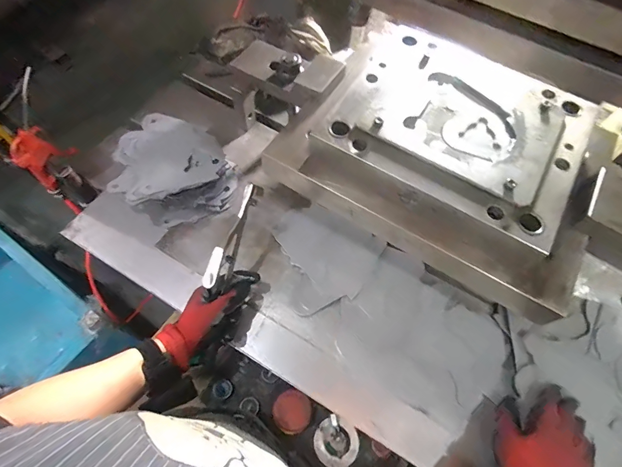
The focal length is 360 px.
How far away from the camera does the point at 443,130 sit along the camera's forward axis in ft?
1.615

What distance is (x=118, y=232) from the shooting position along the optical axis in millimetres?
633

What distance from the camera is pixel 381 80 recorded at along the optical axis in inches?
21.09

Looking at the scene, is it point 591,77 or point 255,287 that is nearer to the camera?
point 255,287

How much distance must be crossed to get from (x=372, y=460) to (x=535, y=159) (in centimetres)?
48.4

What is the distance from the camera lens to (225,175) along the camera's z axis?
66.3cm

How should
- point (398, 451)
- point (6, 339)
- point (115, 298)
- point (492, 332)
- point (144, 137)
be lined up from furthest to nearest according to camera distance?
point (115, 298), point (6, 339), point (144, 137), point (492, 332), point (398, 451)

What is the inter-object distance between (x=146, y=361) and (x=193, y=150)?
334 mm

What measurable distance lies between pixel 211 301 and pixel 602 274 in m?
0.552

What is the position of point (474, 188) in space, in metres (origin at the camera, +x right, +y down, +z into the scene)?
(0.204, -0.056, 0.452)

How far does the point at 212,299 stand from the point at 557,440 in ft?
1.520

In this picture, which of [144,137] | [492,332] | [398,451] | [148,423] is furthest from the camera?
[144,137]

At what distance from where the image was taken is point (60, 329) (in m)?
1.196

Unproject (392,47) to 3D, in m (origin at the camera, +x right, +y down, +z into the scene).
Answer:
(0.128, -0.292, 0.570)

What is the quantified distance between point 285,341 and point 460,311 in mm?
273

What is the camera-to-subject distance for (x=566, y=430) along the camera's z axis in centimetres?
44.3

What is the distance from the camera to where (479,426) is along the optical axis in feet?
1.607

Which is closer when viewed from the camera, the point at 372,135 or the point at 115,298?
the point at 372,135

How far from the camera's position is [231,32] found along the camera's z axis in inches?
31.46

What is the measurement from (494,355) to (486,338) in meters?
0.024

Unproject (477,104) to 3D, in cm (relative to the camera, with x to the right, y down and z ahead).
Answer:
(23.7, -18.3, 51.9)

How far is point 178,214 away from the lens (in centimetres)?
63.3

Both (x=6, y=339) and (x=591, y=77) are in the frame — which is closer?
(x=591, y=77)
